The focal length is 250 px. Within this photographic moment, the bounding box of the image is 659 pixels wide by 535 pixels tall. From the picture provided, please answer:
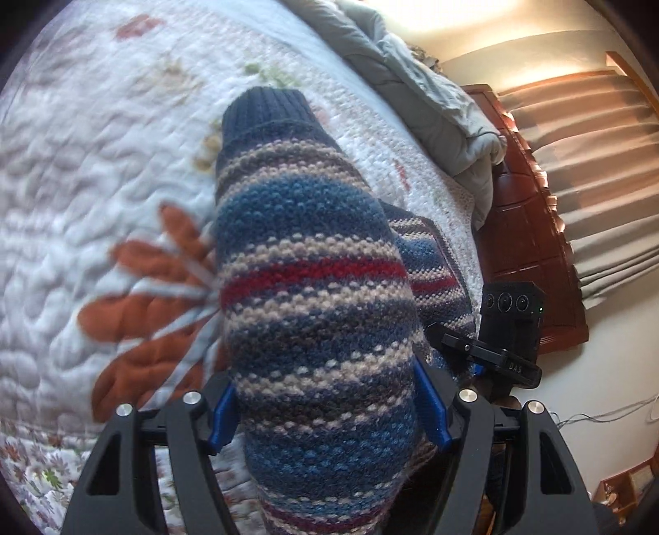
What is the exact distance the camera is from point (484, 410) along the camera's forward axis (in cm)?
6.6

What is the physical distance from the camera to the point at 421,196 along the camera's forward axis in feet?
1.981

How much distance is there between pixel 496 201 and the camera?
3.646 feet

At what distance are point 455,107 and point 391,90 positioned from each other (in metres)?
0.275

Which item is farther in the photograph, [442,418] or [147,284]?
[147,284]

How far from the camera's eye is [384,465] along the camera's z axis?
77 mm

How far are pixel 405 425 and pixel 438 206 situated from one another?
746 mm

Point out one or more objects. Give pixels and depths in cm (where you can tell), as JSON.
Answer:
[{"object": "grey duvet", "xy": [431, 102], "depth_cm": 69.4}, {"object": "white quilt", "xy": [101, 184]}, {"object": "small striped knit sweater", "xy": [317, 279], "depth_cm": 8.6}, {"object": "dark navy ribbed cuff", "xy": [267, 106]}]

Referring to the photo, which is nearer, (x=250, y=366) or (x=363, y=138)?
(x=250, y=366)

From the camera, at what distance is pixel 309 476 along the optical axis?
7.1cm

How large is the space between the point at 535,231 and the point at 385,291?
4.627 ft

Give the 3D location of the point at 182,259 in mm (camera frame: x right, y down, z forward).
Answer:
(-94, -14, 142)

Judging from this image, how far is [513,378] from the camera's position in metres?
0.118

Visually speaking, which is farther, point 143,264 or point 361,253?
point 143,264

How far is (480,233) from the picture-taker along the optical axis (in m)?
1.145

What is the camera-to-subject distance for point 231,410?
3.23 inches

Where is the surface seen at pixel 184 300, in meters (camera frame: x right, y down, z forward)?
(-0.089, 0.012, 0.136)

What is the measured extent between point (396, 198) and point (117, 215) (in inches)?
17.99
